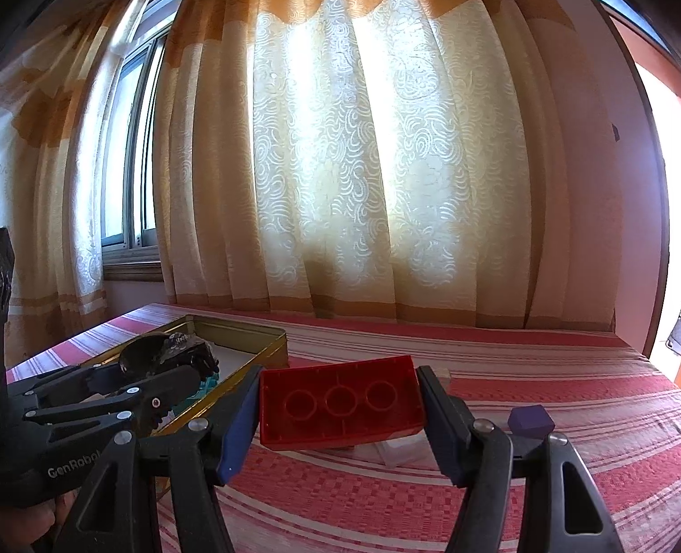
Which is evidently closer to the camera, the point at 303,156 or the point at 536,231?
the point at 536,231

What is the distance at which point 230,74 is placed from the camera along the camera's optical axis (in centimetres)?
44.6

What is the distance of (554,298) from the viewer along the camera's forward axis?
0.409 metres

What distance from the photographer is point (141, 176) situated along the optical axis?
79.0cm

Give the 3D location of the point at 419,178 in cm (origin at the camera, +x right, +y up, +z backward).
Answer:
(13.4, 16.8, -43.7)

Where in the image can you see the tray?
(264,344)

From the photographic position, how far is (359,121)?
1.373ft

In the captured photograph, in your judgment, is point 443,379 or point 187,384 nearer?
point 187,384

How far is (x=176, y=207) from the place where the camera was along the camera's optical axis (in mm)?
552

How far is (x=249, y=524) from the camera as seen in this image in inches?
4.76

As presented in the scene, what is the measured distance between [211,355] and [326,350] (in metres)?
0.265

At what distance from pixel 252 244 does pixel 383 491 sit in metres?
0.485

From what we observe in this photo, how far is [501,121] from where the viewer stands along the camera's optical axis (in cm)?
37.0

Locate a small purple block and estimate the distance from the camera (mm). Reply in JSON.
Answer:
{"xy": [531, 419], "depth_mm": 188}

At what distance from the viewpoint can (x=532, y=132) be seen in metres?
0.349

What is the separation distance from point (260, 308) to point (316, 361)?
0.811 feet

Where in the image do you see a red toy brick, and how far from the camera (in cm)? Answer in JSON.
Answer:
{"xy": [340, 404], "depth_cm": 9.7}

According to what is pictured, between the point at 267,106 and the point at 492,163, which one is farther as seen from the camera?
the point at 267,106

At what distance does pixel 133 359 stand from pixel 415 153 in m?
0.475

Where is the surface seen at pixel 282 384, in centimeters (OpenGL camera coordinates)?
(-2.3, -4.3, -10.3)
